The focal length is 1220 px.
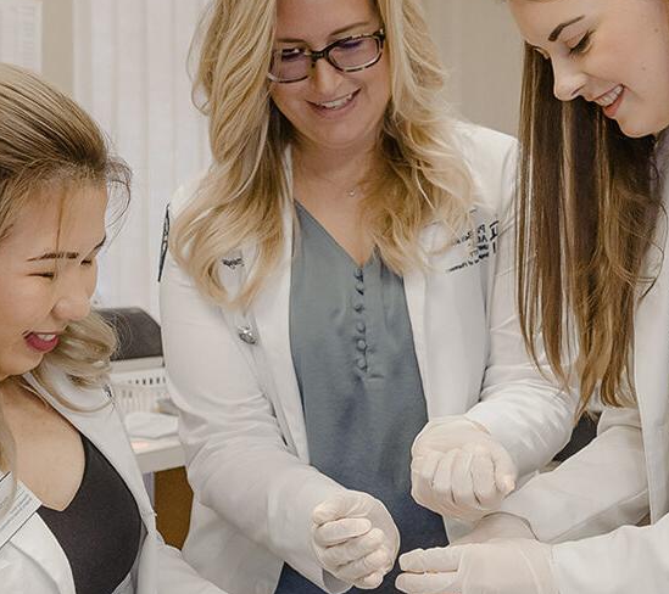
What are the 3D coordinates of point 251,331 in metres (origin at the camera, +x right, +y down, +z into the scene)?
(-0.11, 0.04, 1.56)

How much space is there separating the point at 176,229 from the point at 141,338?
1.19 meters

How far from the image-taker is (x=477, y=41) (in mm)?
3970

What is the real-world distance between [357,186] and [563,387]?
414mm

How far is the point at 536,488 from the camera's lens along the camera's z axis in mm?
1378

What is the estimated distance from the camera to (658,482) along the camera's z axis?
125 centimetres

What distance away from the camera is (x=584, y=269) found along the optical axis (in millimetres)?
1324

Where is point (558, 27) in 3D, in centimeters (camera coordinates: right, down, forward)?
(21, -26, 116)

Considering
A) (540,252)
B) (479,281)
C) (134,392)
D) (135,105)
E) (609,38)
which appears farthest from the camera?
(135,105)

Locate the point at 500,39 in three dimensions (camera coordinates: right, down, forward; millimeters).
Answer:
(532, -827, 3909)

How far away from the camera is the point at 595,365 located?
1324 mm

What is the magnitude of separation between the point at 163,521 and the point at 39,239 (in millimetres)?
1832

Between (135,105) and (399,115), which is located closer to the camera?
(399,115)

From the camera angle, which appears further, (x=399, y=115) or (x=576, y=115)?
(x=399, y=115)

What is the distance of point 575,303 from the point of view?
4.38 feet

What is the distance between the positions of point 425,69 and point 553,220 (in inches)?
14.9

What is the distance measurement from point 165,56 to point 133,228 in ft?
1.55

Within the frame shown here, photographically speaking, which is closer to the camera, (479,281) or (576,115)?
(576,115)

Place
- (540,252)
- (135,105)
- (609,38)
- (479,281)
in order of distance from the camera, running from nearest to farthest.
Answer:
(609,38)
(540,252)
(479,281)
(135,105)

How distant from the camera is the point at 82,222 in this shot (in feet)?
3.95

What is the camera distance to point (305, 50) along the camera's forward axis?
5.05 ft

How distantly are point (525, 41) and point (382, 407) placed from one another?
0.51 meters

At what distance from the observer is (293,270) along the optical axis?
158 cm
